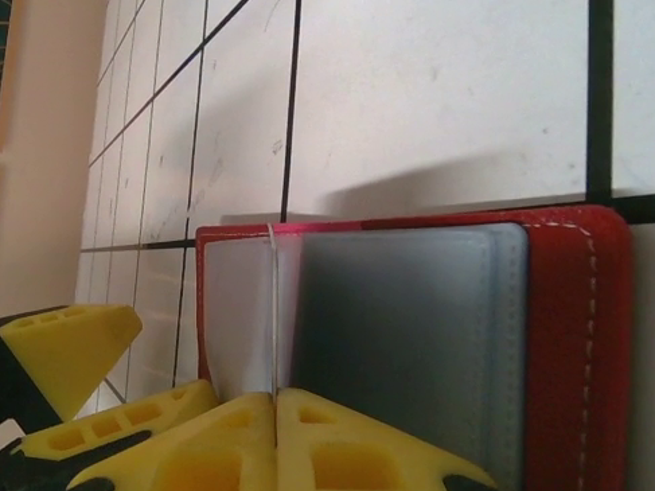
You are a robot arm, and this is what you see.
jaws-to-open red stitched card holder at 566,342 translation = Right 4.1cm, up 2.4cm, back 0.8cm
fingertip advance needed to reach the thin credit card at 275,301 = 5.3cm
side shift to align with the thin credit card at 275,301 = Right 0.1cm
